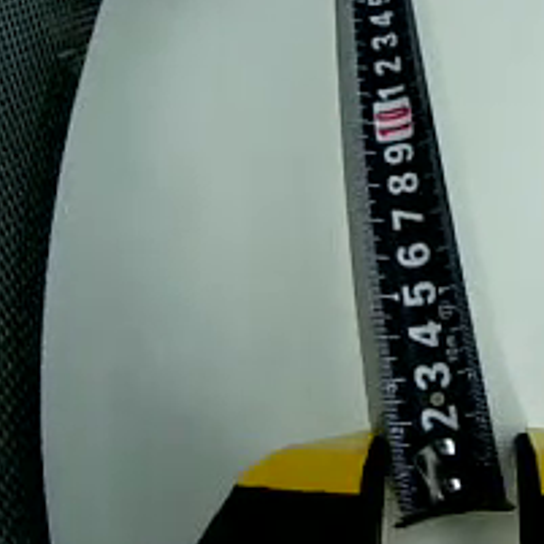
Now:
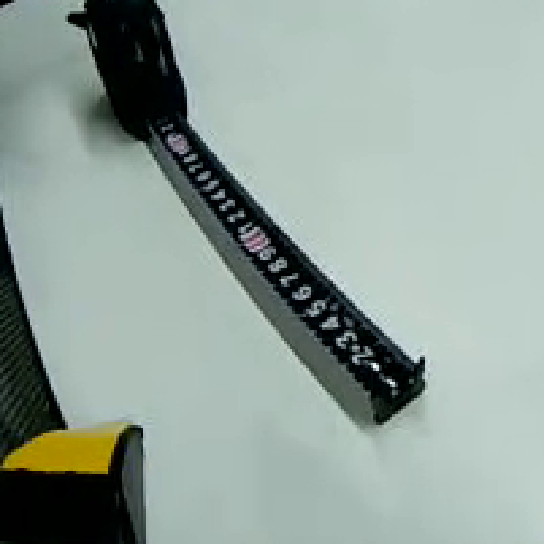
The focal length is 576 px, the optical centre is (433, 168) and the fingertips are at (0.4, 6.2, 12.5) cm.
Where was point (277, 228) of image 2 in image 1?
[428, 111]
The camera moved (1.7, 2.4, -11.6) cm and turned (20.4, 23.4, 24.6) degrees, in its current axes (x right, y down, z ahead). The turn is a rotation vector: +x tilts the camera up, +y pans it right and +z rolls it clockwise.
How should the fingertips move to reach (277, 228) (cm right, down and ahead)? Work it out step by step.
Match in image 1: (428, 111)
Lens distortion: small
With the camera's turn undone = (428, 111) rotated by (-20.4, -23.4, -24.6) degrees = (199, 385)
Parallax in y = 385 - 228 = 157 px
Pixels from centre = 385 - 168 = 217 px
Depth = (focal length × move down - pixels from centre × move ahead) / parallax = (576 × 2.4 - 217 × (-11.6)) / 157 = (1382.4 - (-2517.2)) / 157 = 3899.6 / 157 = 24.8 cm
Right of the camera ≈ -6.9 cm
Down from the camera ≈ 2.7 cm
Offset = (right, down, depth) - fingertips = (-6.9, 2.7, 24.8) - (0.4, 6.2, 12.5) = (-7.3, -3.5, 12.3) cm
Would the fingertips close on that exact spot? no
